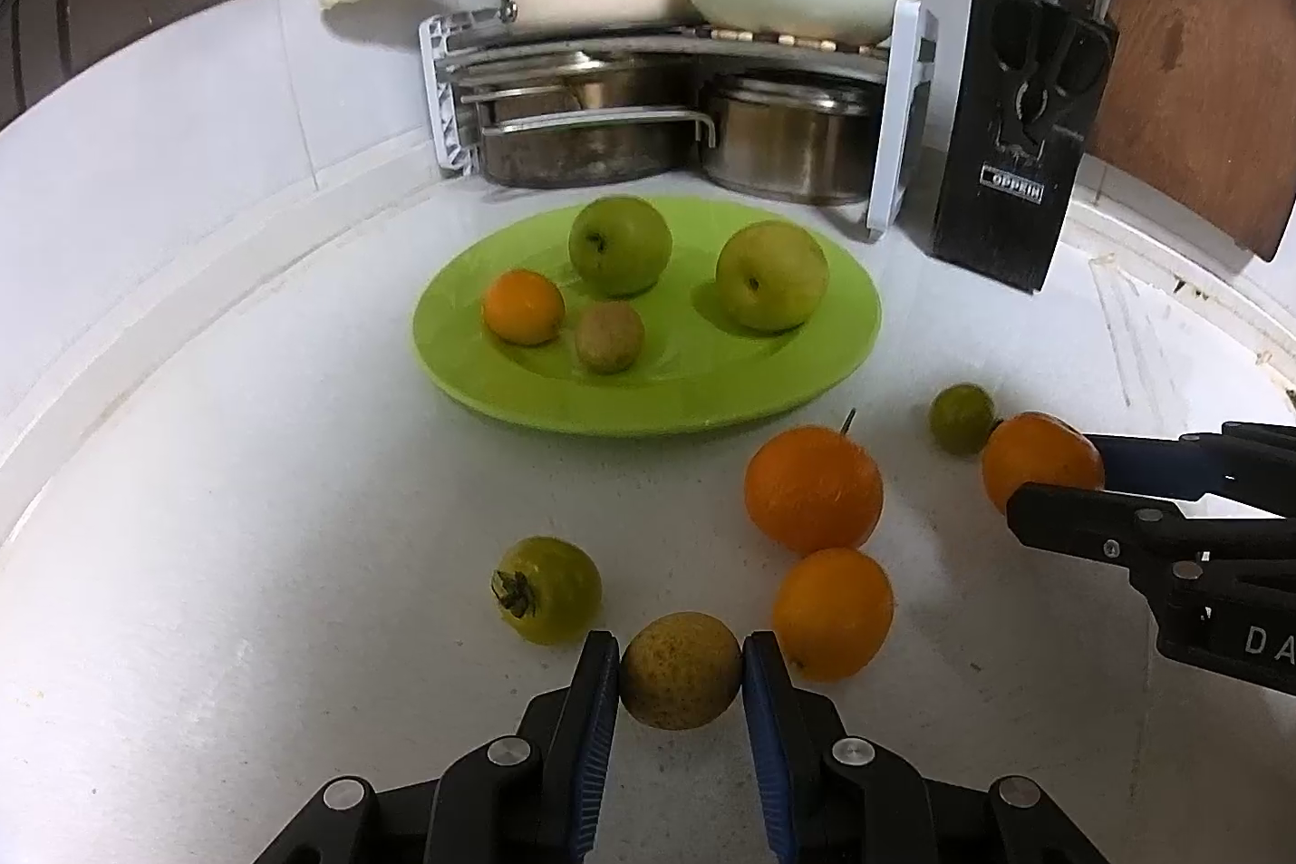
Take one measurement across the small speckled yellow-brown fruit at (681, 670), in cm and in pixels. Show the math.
Actual size ≈ 2.6 cm
Edge pixels: (681, 612), (681, 731)
Size in pixels = 731 - 612 = 119 px
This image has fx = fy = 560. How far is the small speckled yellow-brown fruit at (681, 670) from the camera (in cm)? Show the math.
Depth = focal length * actual size / size in pixels = 560 * 2.6 / 119 = 12.2 cm
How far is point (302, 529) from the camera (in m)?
0.177
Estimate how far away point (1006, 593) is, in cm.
16.2
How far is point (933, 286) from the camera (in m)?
0.293
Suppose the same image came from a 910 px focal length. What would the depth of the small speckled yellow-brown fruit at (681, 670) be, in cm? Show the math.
Depth = focal length * actual size / size in pixels = 910 * 2.6 / 119 = 19.9 cm
